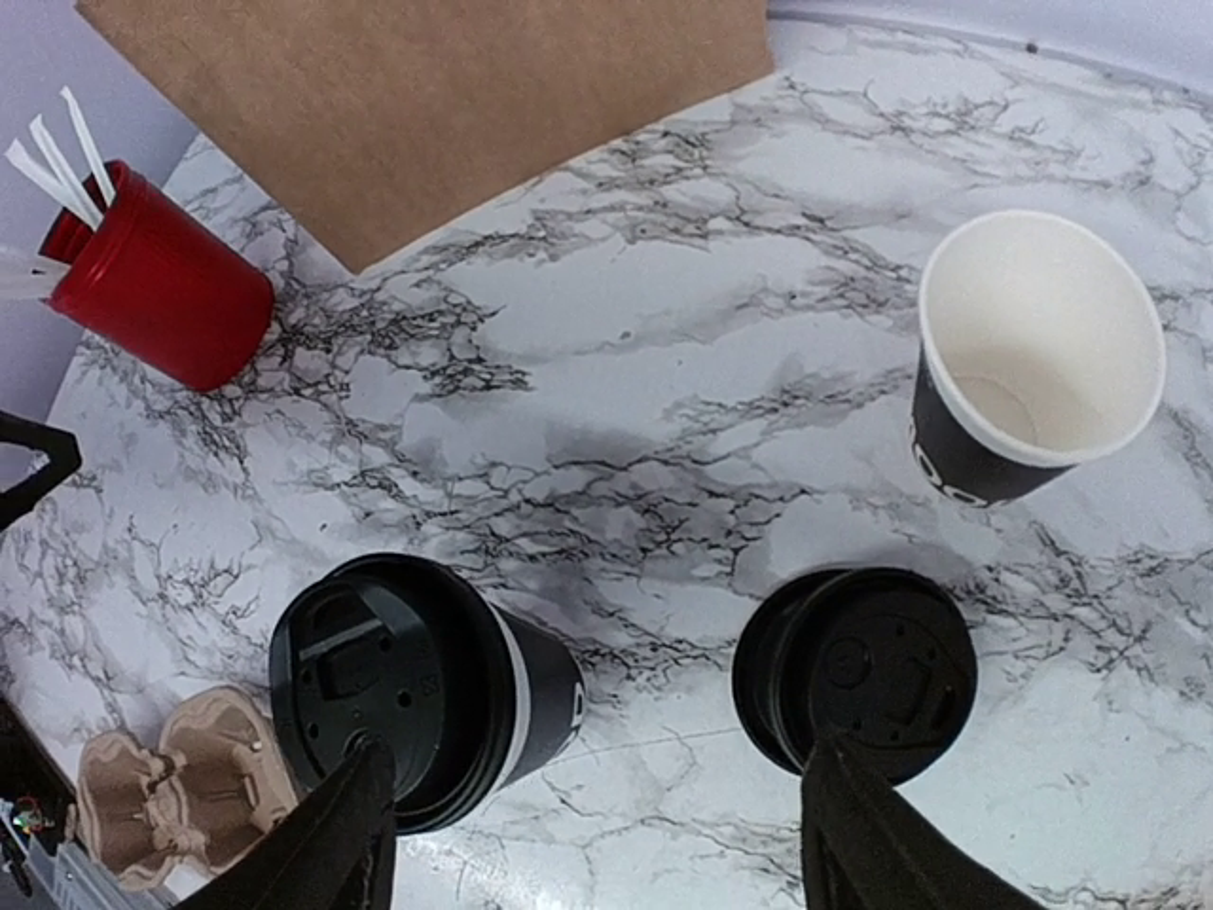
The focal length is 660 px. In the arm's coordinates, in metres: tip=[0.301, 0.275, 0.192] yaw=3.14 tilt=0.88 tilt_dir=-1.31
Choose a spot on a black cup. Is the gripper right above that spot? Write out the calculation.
Black cup: pixel (861, 653)
Where the gripper would land: (728, 725)
Offset right in the image: about 0.055 m
Offset up in the image: about 0.024 m
Image right, in the arm's axes = (cos(yaw), sin(yaw)) = (cos(3.14), sin(3.14)) = (-1.000, 0.002)
Image up, in the arm's axes = (-sin(yaw), cos(yaw)) = (-0.002, -1.000)
Move = offset right * image right + offset up * image up = 0.055 * (-1.000, 0.002) + 0.024 * (-0.002, -1.000) = (-0.055, -0.024) m
New position = tip + move = (0.301, 0.275) + (-0.055, -0.024) = (0.246, 0.251) m
Length of the move = sqrt((-0.055)^2 + (-0.024)^2) = 0.060 m
Lined up (within 0.02 m)? 0.060 >= 0.02, so no
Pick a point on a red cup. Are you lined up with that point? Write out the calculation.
Red cup: pixel (154, 283)
Where the gripper would land: (728, 725)
Offset right in the image: about -0.309 m
Offset up in the image: about 0.239 m
Image right, in the arm's axes = (cos(yaw), sin(yaw)) = (cos(3.14), sin(3.14)) = (-1.000, 0.002)
Image up, in the arm's axes = (-sin(yaw), cos(yaw)) = (-0.002, -1.000)
Move = offset right * image right + offset up * image up = -0.309 * (-1.000, 0.002) + 0.239 * (-0.002, -1.000) = (0.309, -0.240) m
New position = tip + move = (0.301, 0.275) + (0.309, -0.240) = (0.610, 0.035) m
Length of the move = sqrt(0.309^2 + (-0.240)^2) = 0.391 m
Lined up (within 0.02 m)? 0.391 >= 0.02, so no
